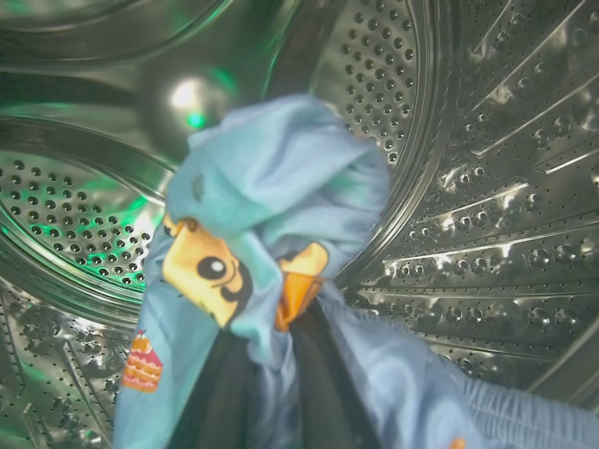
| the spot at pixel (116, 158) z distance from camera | 0.295 m |
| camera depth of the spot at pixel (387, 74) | 0.322 m |
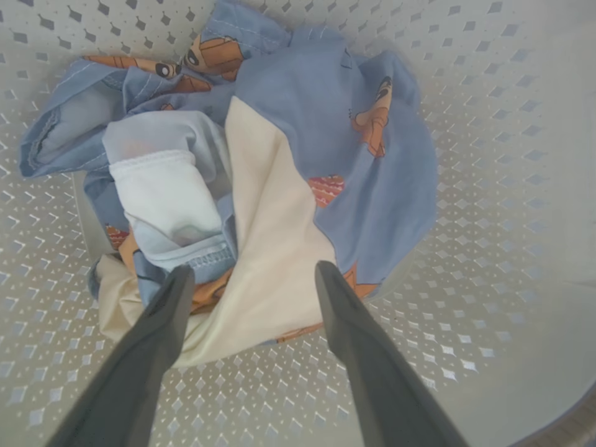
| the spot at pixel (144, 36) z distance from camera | 0.144 m |
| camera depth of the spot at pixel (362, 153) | 0.147 m |
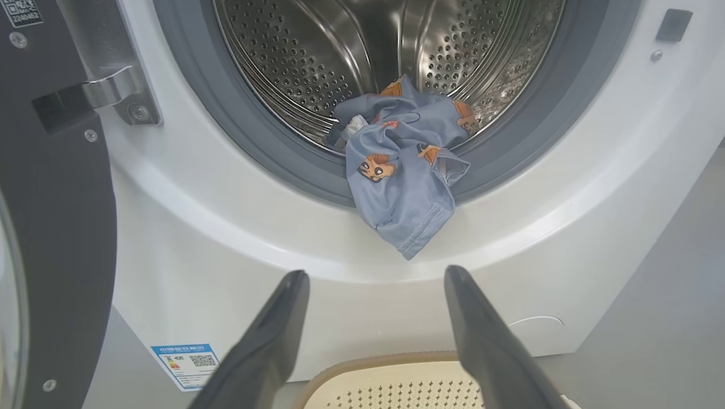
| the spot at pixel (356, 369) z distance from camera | 0.377 m |
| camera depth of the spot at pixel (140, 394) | 0.481 m |
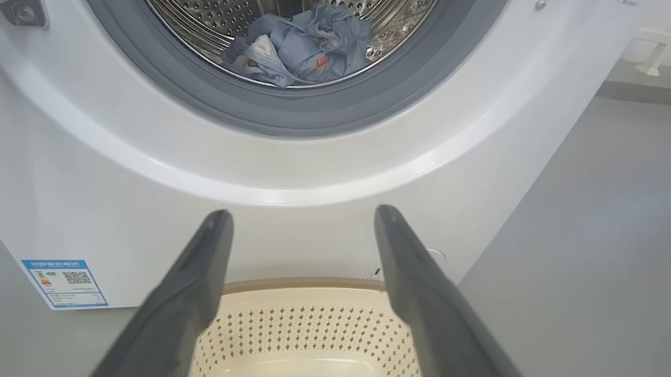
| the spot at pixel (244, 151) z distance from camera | 0.354 m |
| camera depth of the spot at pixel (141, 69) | 0.279 m |
